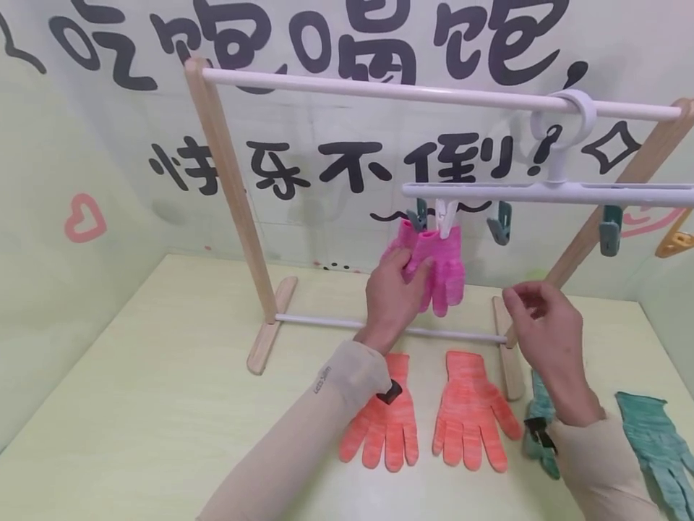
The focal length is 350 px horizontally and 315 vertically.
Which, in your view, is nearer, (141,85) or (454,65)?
(454,65)

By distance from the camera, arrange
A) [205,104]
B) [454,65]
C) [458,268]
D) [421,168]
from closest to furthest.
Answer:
1. [205,104]
2. [454,65]
3. [458,268]
4. [421,168]

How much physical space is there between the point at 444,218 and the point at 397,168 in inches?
5.41

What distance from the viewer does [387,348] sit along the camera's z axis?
0.410 meters

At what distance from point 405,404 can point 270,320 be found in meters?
0.276

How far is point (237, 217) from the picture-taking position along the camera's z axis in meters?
0.439

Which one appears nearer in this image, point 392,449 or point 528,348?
point 528,348

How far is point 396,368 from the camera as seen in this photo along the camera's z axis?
57.1 centimetres

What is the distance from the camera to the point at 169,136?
537mm

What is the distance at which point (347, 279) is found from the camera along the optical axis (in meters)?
0.734

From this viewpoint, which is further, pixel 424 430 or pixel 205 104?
pixel 424 430

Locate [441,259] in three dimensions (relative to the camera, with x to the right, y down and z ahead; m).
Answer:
(0.132, -0.001, 0.472)

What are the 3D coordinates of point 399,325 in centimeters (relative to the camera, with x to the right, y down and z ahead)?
(6.5, 8.8, 41.9)

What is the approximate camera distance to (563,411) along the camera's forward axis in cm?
33.8

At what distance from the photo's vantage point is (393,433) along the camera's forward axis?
19.50 inches

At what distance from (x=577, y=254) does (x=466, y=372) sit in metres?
0.278

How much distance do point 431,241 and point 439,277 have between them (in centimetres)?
7.5

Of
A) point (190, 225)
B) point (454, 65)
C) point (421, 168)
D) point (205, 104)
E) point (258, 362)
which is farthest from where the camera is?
point (190, 225)

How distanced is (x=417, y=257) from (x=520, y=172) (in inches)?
8.60

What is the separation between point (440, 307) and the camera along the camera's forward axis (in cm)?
52.3

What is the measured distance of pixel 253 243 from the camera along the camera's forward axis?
490 mm

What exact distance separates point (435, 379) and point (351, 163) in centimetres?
40.3

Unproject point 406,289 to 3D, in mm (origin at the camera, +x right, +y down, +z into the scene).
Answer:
(76, 41, 432)
